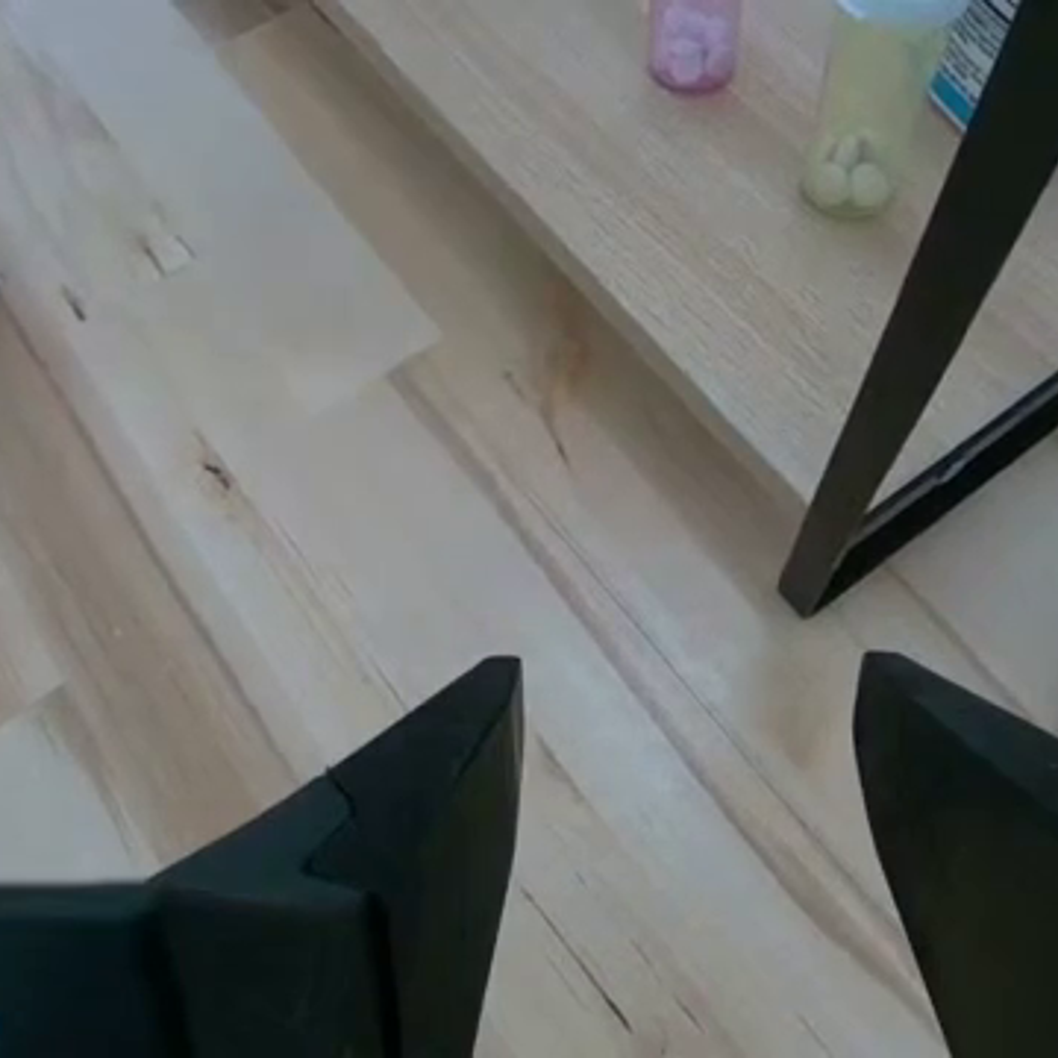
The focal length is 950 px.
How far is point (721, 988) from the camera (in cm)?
20.5
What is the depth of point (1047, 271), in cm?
22.3
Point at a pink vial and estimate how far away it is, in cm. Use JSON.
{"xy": [703, 54], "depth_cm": 24.0}
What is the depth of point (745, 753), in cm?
22.5
